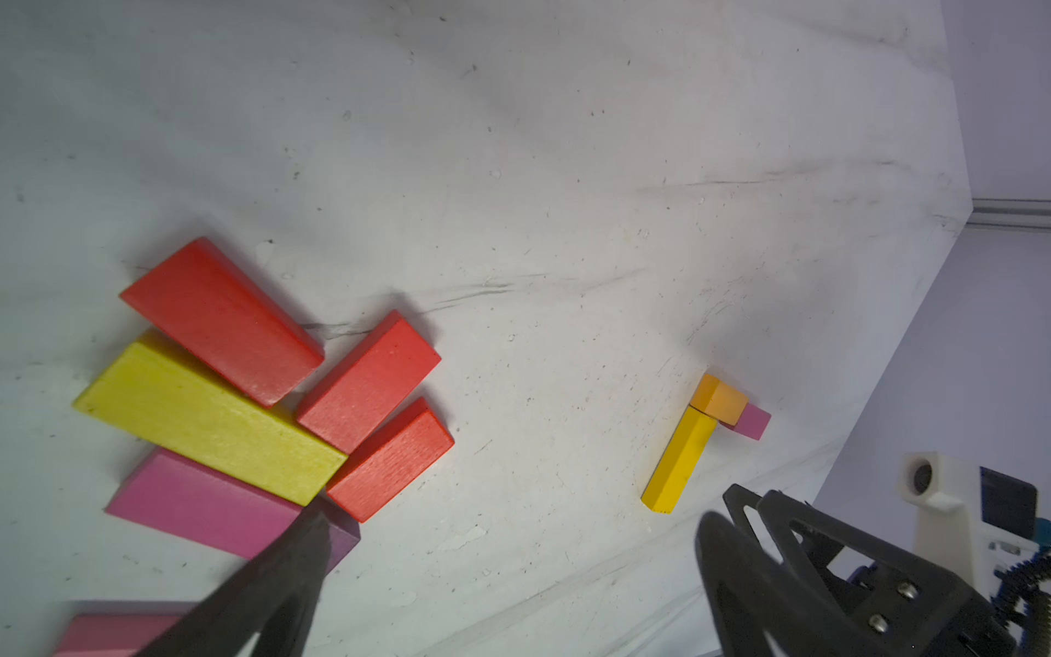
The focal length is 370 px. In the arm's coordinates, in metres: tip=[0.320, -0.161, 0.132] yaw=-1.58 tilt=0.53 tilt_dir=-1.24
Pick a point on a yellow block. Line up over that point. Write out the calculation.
Yellow block: pixel (159, 393)
Going straight down, the gripper lands at: (417, 379)
Offset right in the picture ≈ -0.091 m
Offset up in the picture ≈ 0.016 m, ignoring height (the point only appears below the landing spot because of the viewpoint)
Picture right, in the arm's axes = (cos(yaw), sin(yaw)) = (cos(-1.58), sin(-1.58)) = (-0.009, -1.000)
Picture up, in the arm's axes = (-sin(yaw), cos(yaw)) = (1.000, -0.009)
Move = offset right · picture right + offset up · picture up = -0.091 · (-0.009, -1.000) + 0.016 · (1.000, -0.009) = (0.017, 0.091) m
Goal = tip + move = (0.320, -0.161) + (0.017, 0.091) = (0.337, -0.070) m
Distance to move = √(0.017² + 0.091²) = 0.093 m
Already lined up (within 0.02 m)? 0.093 ≥ 0.02, so no
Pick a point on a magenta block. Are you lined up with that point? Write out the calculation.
Magenta block: pixel (180, 498)
Going straight down, the gripper lands at: (417, 379)
Offset right in the picture ≈ -0.095 m
Offset up in the picture ≈ -0.027 m
Picture right, in the arm's axes = (cos(yaw), sin(yaw)) = (cos(-1.58), sin(-1.58)) = (-0.009, -1.000)
Picture up, in the arm's axes = (-sin(yaw), cos(yaw)) = (1.000, -0.009)
Move = offset right · picture right + offset up · picture up = -0.095 · (-0.009, -1.000) + (-0.027) · (1.000, -0.009) = (-0.026, 0.095) m
Goal = tip + move = (0.320, -0.161) + (-0.026, 0.095) = (0.294, -0.066) m
Distance to move = √((-0.026)² + 0.095²) = 0.098 m
Lined up (within 0.02 m)? 0.098 ≥ 0.02, so no
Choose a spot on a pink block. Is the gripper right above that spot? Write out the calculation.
Pink block: pixel (753, 420)
Going straight down, the gripper lands at: (417, 379)
Offset right in the picture ≈ 0.318 m
Offset up in the picture ≈ -0.115 m
Picture right, in the arm's axes = (cos(yaw), sin(yaw)) = (cos(-1.58), sin(-1.58)) = (-0.009, -1.000)
Picture up, in the arm's axes = (-sin(yaw), cos(yaw)) = (1.000, -0.009)
Move = offset right · picture right + offset up · picture up = 0.318 · (-0.009, -1.000) + (-0.115) · (1.000, -0.009) = (-0.118, -0.317) m
Goal = tip + move = (0.320, -0.161) + (-0.118, -0.317) = (0.202, -0.478) m
Distance to move = √((-0.118)² + (-0.317)²) = 0.338 m
Lined up (within 0.02 m)? 0.338 ≥ 0.02, so no
